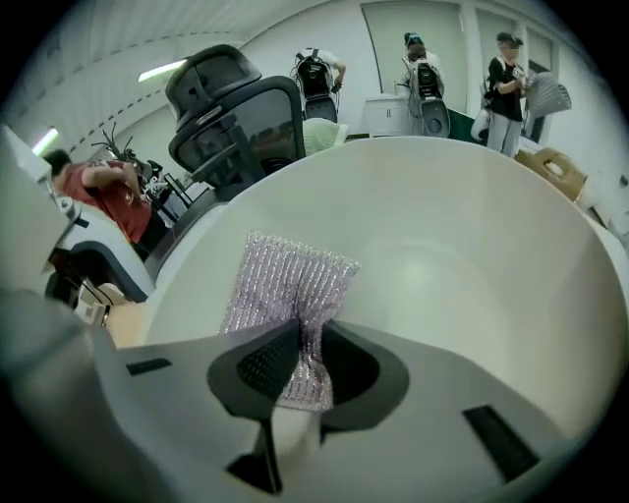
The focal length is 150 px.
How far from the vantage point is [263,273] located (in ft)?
0.367

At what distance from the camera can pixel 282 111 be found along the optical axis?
1.212 feet

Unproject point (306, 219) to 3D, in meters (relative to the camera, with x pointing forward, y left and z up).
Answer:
(0.131, 0.007, 0.024)

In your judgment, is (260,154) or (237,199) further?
(260,154)

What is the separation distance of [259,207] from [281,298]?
2.97 inches

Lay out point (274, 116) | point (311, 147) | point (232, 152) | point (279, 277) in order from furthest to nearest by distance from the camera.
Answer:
point (311, 147) > point (274, 116) > point (232, 152) > point (279, 277)

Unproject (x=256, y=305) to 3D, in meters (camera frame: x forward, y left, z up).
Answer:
(0.109, 0.046, -0.046)

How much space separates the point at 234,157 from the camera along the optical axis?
0.268 m

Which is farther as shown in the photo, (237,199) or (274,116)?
(274,116)

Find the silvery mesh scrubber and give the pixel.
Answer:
(290, 279)

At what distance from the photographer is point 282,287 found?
0.111 metres

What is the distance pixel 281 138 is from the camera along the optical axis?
0.459m

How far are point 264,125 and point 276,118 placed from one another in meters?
0.045

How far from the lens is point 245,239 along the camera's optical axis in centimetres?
11.3

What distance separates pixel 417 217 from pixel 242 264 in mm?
165

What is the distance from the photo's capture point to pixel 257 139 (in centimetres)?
42.7

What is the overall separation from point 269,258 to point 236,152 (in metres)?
0.284

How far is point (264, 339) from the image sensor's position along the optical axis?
0.247ft
